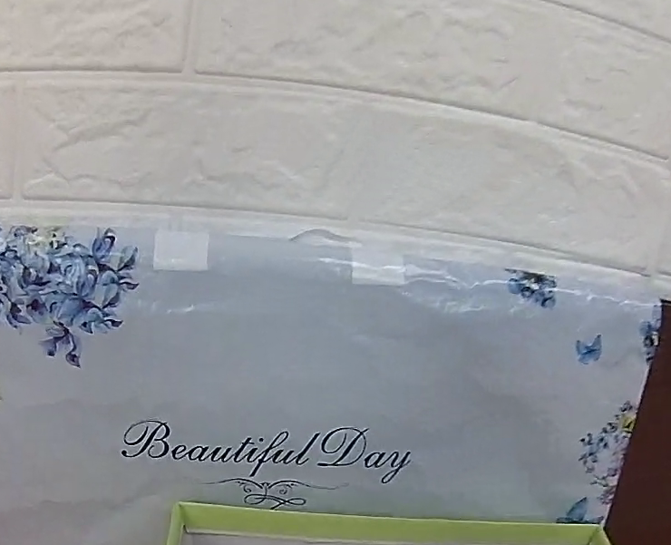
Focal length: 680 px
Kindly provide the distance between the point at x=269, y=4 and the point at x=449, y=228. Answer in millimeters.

163 mm

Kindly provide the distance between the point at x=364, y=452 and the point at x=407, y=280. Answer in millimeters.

106 mm

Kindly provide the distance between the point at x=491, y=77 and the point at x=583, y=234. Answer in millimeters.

111 mm

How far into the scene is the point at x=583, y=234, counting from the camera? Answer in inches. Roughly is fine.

16 in

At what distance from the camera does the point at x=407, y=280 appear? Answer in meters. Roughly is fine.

0.37 m

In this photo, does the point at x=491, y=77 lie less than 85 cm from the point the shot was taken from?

yes

